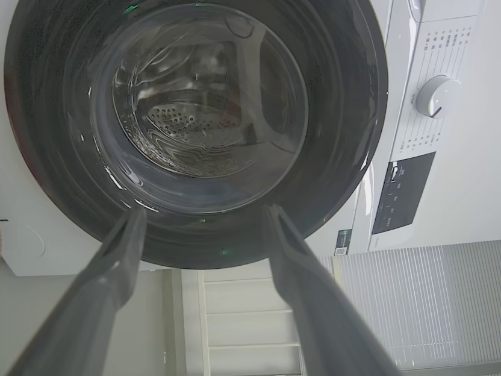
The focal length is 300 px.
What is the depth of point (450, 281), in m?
1.812
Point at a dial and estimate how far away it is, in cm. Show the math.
Pixel: (437, 97)
Endpoints: (428, 115), (447, 76)
Size in pixels = √((447 − 428)² + (115 − 76)²) = 43 px
Real size ≈ 5.7 cm
Depth = focal length × real size / size in pixels = 300 × 5.7 / 43 = 39.8 cm
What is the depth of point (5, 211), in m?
0.529
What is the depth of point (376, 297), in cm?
186.6
